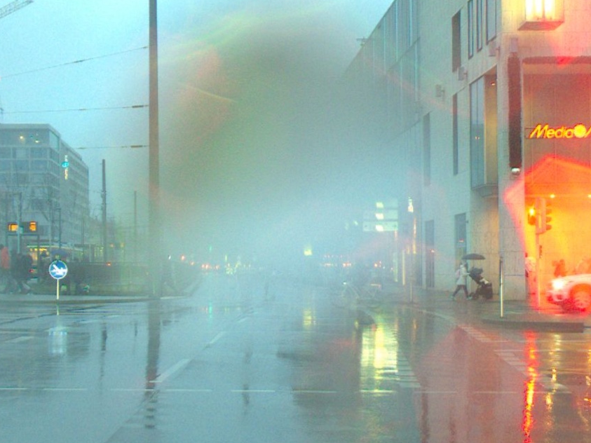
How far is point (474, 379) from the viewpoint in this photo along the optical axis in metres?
50.9

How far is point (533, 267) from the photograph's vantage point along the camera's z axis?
158 ft

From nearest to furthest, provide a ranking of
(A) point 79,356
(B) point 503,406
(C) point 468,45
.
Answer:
(A) point 79,356
(B) point 503,406
(C) point 468,45

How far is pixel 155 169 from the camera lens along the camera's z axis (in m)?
45.7

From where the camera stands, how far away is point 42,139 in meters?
39.0

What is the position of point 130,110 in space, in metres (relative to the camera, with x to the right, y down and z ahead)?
(-5.74, -3.70, 39.58)

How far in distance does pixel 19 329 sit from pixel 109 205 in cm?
511

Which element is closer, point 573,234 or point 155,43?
point 155,43

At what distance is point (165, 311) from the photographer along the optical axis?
1861 inches

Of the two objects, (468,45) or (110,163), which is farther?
(468,45)

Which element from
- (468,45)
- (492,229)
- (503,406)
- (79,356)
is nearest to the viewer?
(79,356)

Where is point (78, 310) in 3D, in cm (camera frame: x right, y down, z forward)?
(-754, 294, 3928)

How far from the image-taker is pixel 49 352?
39.0m

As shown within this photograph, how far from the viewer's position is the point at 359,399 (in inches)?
2228

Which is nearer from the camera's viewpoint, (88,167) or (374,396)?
(88,167)

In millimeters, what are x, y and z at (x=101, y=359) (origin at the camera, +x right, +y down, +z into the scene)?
(-6753, 4578, 39285)

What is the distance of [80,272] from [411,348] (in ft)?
72.9

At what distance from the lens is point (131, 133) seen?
39825 millimetres

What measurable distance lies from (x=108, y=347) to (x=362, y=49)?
917 inches

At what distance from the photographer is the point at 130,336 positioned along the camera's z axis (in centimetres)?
3959

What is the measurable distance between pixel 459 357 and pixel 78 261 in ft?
77.7

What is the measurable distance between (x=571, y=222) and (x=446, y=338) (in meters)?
8.90

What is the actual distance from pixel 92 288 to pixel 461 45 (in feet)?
72.2
